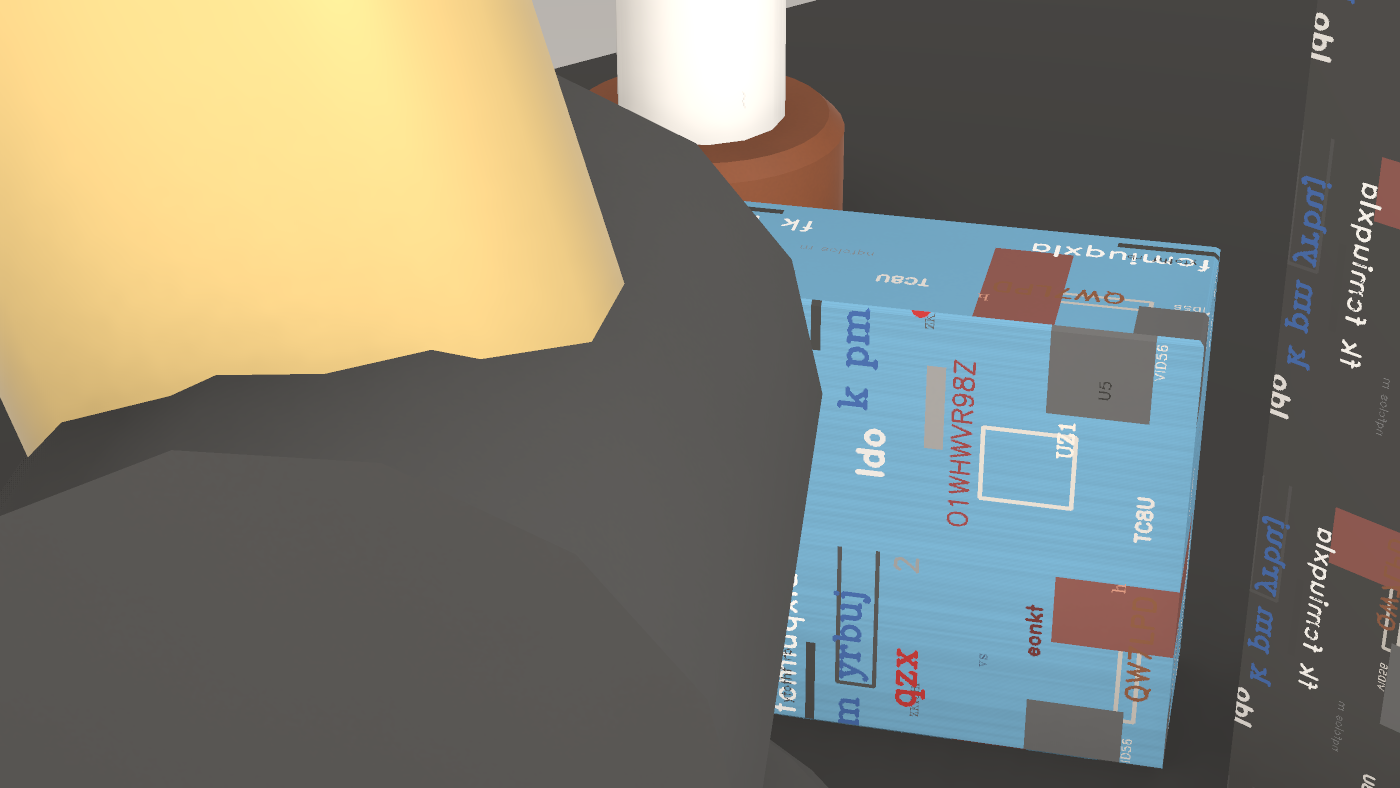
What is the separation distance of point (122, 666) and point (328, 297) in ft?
0.165

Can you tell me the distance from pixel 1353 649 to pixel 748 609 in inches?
5.81

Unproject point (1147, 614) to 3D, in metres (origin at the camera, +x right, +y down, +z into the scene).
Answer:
(0.081, 0.040, 0.462)

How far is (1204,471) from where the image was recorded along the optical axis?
573mm

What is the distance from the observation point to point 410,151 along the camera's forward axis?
11.81 inches

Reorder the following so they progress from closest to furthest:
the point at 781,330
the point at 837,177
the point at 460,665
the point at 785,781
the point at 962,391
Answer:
the point at 460,665 → the point at 781,330 → the point at 785,781 → the point at 962,391 → the point at 837,177

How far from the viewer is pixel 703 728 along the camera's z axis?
298mm

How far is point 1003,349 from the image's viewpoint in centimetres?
44.3

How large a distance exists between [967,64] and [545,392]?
1.630ft

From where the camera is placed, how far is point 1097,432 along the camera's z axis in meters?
0.446

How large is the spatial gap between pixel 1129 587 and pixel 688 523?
0.541 feet

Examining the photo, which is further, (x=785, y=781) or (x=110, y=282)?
(x=785, y=781)

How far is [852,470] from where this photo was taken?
0.462 m

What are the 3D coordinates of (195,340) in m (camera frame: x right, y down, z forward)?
(-0.059, -0.006, 0.301)

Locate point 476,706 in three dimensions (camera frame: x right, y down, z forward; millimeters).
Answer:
(-26, 37, 300)

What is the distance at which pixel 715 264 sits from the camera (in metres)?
0.369

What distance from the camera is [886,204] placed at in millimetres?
699

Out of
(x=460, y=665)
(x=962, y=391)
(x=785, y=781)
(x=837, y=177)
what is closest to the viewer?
(x=460, y=665)

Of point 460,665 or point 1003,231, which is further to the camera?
point 1003,231

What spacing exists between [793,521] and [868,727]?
0.437 ft

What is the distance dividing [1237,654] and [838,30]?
0.353 m

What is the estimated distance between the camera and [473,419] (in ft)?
0.986

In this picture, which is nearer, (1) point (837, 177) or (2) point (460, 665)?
(2) point (460, 665)
